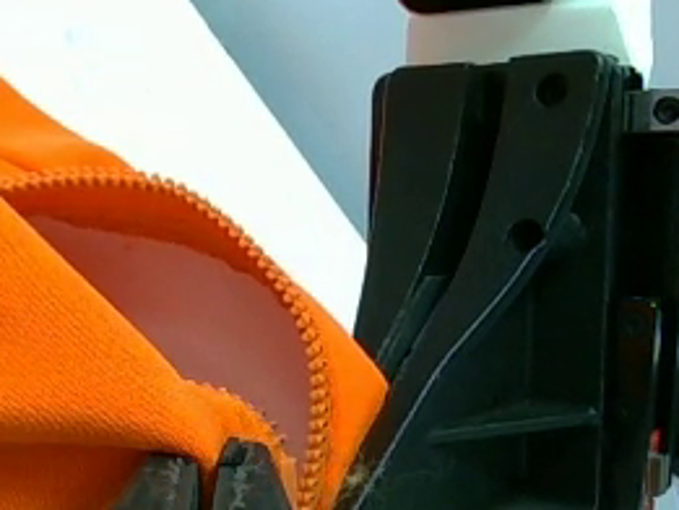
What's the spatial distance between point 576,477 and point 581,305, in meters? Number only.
0.037

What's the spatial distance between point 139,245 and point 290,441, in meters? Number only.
0.040

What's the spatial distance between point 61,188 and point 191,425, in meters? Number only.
0.052

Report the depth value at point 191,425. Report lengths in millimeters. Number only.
129

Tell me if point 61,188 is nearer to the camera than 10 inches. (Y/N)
Y.

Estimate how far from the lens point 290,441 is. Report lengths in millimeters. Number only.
164

